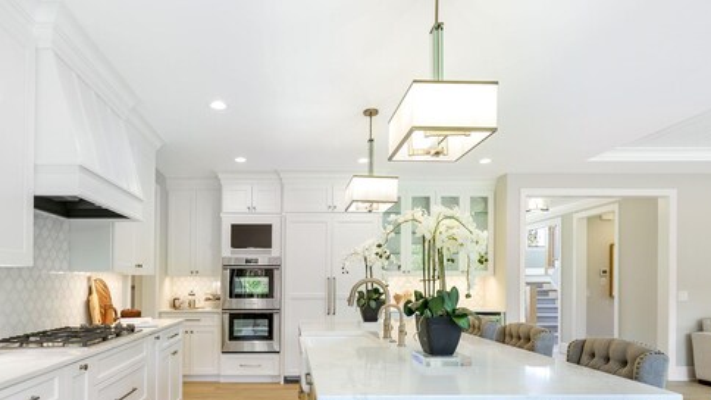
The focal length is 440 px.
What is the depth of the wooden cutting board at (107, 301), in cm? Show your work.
Edges: (101, 278), (109, 324)
Physical size ≈ 39.2 cm
Size in pixels = √((109 - 101)² + (324 - 278)²) = 47 px
Distance from the camera = focal length × physical size / size in pixels = 440 × 39.2 / 47 = 367.0 cm
